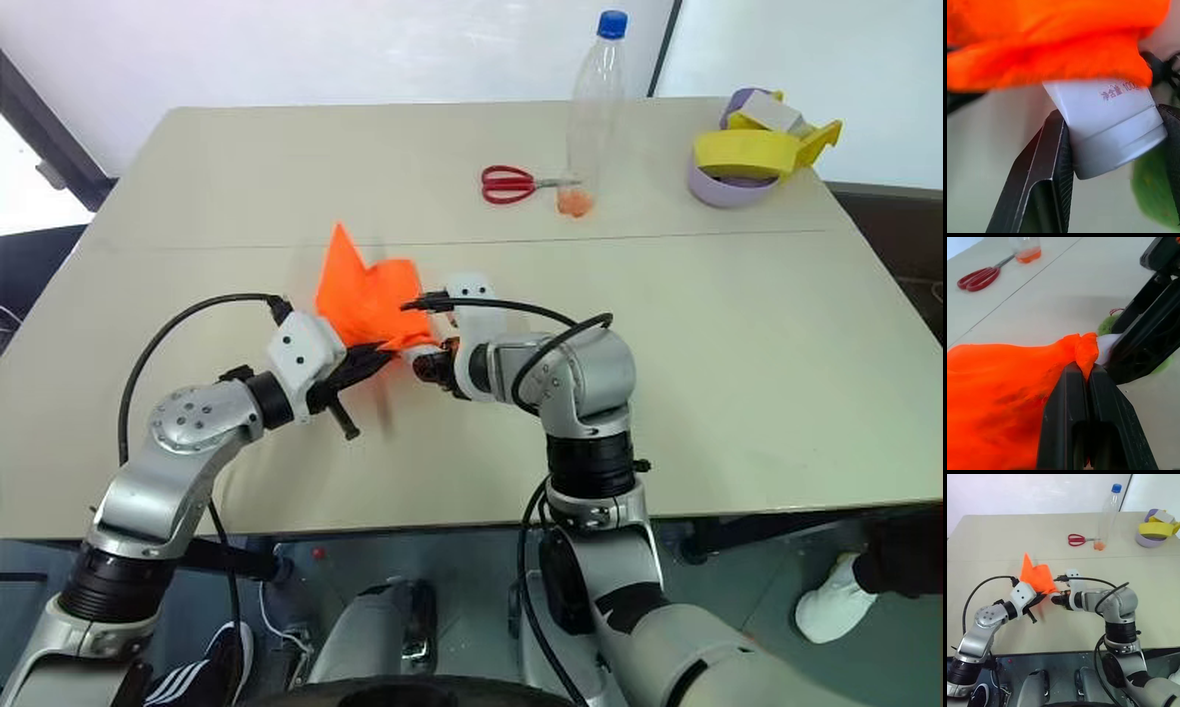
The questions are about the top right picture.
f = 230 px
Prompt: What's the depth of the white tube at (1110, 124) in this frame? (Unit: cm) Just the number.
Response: 7.8

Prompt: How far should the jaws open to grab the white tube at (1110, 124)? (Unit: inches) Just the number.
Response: 1.3

